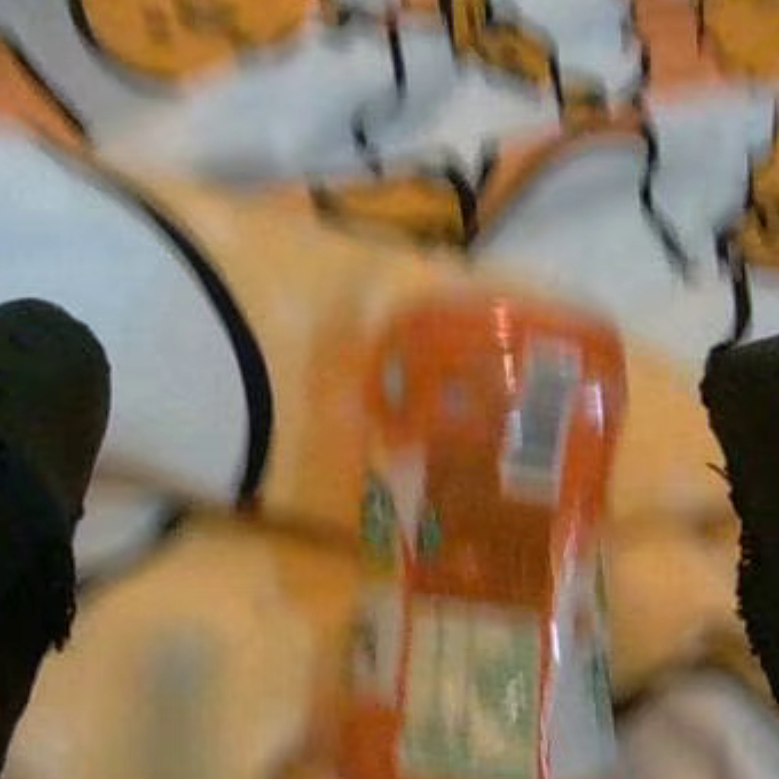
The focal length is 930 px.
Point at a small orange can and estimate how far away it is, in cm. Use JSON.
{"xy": [480, 722], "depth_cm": 16.7}
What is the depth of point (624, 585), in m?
0.207
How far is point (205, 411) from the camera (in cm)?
19.7
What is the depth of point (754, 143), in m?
0.392
